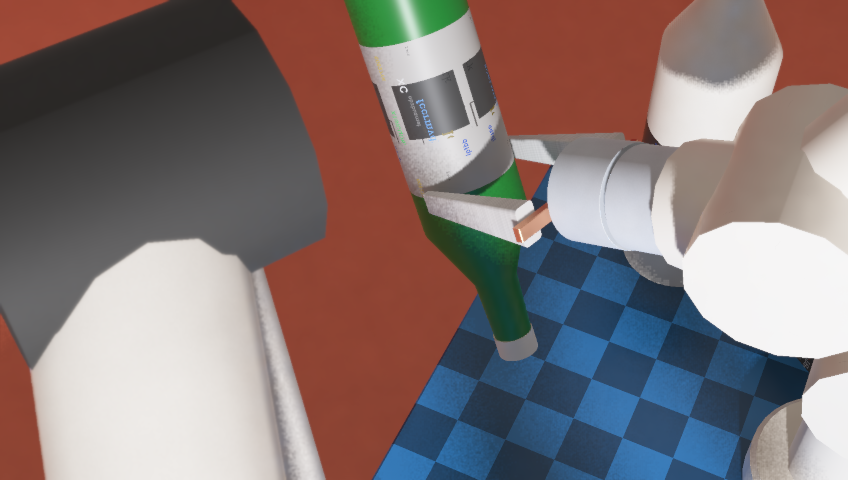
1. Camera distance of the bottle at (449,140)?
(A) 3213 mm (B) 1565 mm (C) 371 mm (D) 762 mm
D
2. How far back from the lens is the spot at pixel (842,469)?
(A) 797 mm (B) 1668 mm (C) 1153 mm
A
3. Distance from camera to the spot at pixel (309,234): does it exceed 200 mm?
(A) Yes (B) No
A
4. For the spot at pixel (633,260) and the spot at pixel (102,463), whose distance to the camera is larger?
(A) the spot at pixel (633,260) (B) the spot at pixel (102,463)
A
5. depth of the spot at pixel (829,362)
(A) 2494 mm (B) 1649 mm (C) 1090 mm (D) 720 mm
D
